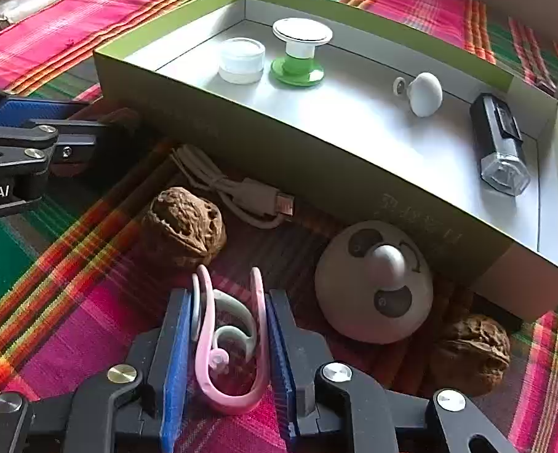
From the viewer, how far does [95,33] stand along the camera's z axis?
0.801 feet

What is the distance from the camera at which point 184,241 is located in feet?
0.393

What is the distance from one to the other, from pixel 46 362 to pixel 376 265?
116 mm

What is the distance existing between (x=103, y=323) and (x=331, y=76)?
0.616 ft

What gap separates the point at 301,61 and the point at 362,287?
14.1 centimetres

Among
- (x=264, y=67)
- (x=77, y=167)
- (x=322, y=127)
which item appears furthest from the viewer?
(x=264, y=67)

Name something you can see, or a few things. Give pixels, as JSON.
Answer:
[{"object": "white cable", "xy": [233, 187]}]

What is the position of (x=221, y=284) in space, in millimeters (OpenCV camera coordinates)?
(-20, 21, 135)

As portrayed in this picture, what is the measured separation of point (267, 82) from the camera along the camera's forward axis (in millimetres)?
210

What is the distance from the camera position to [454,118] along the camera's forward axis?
209mm

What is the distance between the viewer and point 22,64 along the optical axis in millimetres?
216

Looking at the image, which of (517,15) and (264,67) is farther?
(517,15)

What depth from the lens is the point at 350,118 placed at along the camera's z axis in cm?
19.6

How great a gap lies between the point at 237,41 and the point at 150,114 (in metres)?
0.076

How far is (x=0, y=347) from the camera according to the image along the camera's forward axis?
0.347 ft

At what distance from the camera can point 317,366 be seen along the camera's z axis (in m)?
0.084

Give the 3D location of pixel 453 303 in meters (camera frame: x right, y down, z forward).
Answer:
(0.070, 0.031, 0.138)

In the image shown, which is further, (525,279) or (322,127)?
(322,127)
